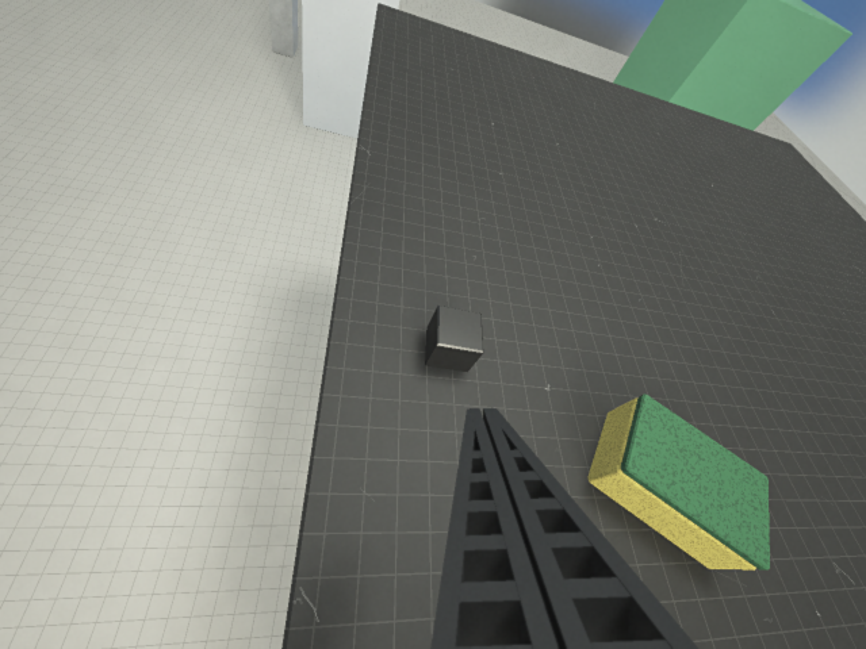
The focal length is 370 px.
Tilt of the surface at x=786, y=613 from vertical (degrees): 90 degrees
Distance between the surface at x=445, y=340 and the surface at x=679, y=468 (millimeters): 150 mm
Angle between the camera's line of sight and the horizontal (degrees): 54 degrees
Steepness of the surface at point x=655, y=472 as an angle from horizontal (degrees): 0 degrees
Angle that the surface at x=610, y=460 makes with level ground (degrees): 90 degrees
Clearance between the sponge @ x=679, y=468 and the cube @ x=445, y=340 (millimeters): 96 mm
